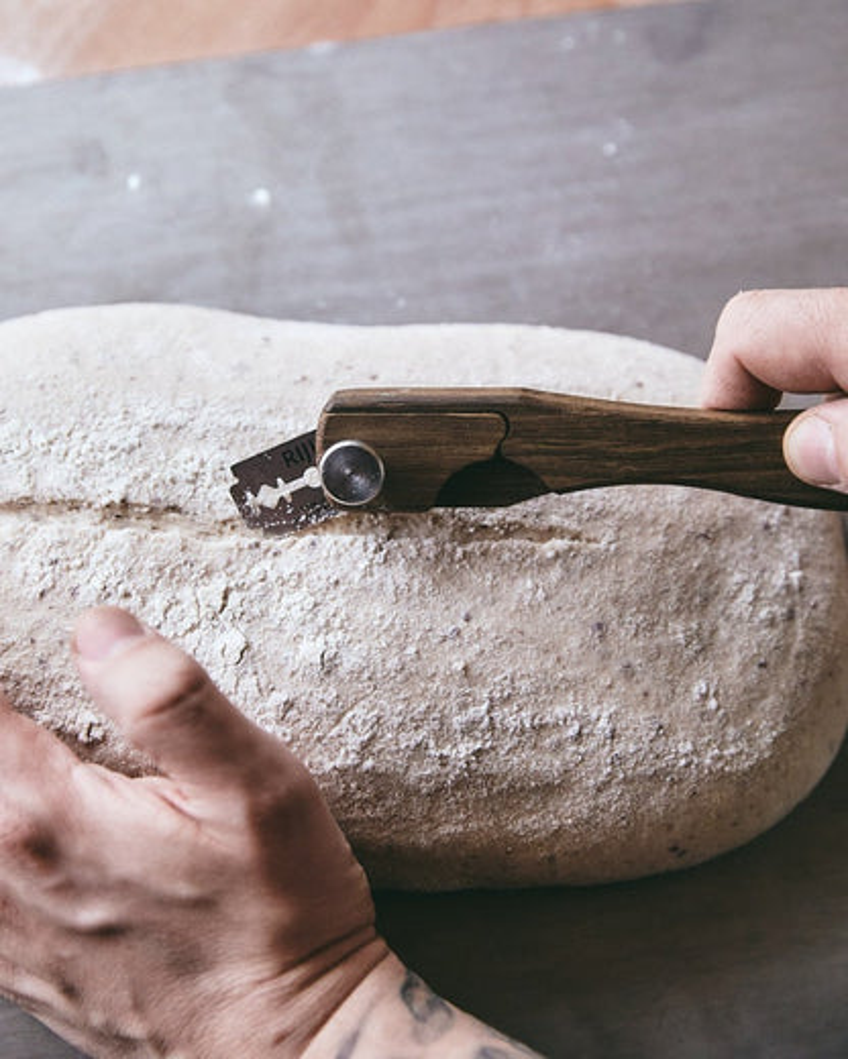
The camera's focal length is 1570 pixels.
[request] What's the distance between the notched blade seen at [282, 487] and the metal screw on lame seen at [351, 473], in mm?
[reply] 32mm.
[request] For a 40mm opening, is the metal screw on lame narrow enough? (Y/N)
[reply] Y.
[request] What distance is the notched blade from the camera at, in mm?
[reply] 502mm.
